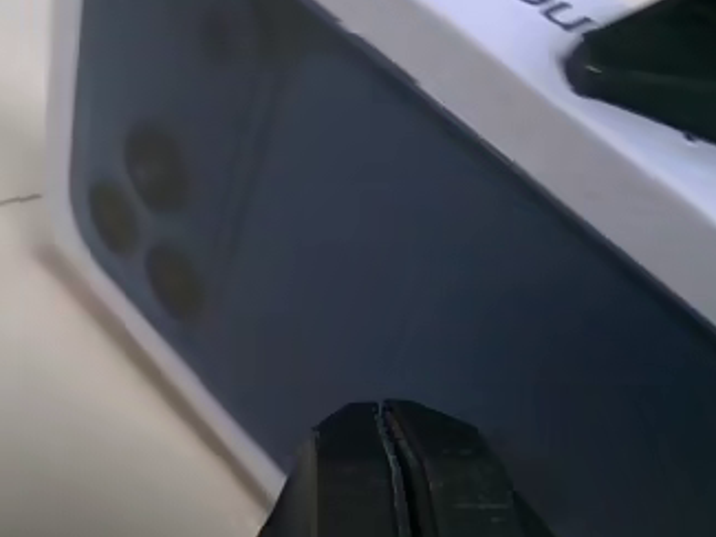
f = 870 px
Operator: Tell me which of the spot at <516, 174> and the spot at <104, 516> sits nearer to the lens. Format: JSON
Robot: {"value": "spot at <516, 174>"}
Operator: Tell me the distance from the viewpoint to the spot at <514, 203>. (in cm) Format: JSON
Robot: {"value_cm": 10.0}
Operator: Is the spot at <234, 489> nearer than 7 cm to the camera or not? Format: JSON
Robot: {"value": false}
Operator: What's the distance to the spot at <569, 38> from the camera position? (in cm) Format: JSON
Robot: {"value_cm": 10.9}
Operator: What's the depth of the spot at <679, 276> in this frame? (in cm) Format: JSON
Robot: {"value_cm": 9.0}
